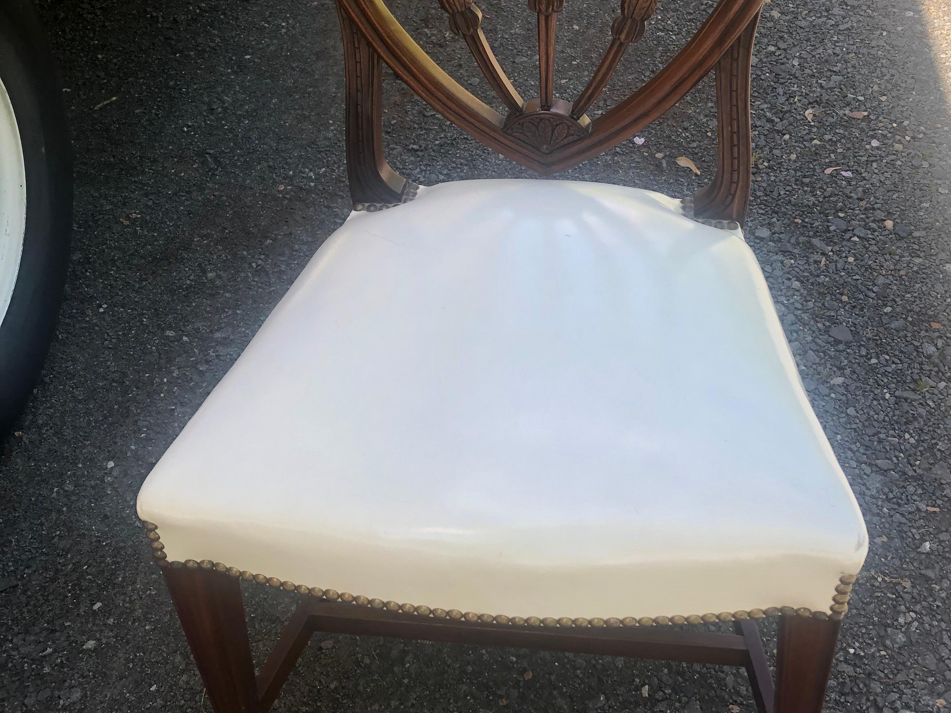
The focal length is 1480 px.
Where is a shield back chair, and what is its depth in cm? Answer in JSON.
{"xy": [525, 303], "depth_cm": 123.1}
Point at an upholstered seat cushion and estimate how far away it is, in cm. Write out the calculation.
Pixel: (517, 420)
Opposite edges: (196, 414), (820, 431)
Span in pixels = sqrt((820 - 196)^2 + (431 - 414)^2) = 624 px
Actual span ≈ 47.7 cm
Distance from the camera = focal length * actual span / span in pixels = 1480 * 47.7 / 624 = 113.1 cm
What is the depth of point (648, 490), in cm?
109.3
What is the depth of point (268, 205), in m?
2.047
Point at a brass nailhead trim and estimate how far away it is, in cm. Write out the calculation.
Pixel: (470, 615)
Opposite edges: (155, 557), (844, 615)
Span in pixels = sqrt((844 - 155)^2 + (615 - 557)^2) = 691 px
Actual span ≈ 51.0 cm
Distance from the camera = focal length * actual span / span in pixels = 1480 * 51.0 / 691 = 109.2 cm
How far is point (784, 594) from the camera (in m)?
1.092
